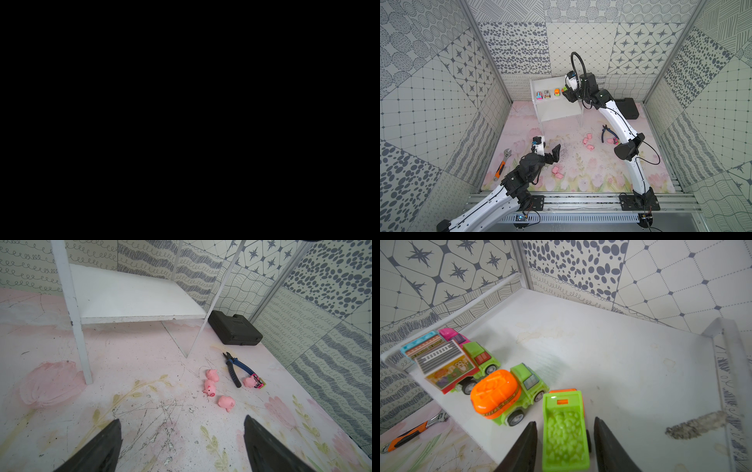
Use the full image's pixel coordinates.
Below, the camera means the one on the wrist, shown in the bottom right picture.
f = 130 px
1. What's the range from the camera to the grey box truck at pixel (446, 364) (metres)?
0.099 m
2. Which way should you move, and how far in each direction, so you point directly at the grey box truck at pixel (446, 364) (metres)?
left: 0.091 m; up: 0.037 m
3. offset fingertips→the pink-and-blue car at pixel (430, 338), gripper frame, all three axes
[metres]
left: 0.131 m; up: 0.044 m; forward: 0.055 m
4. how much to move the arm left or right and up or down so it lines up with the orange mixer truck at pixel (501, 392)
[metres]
left: 0.043 m; up: 0.027 m
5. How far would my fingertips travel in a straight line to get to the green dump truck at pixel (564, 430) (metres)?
0.017 m
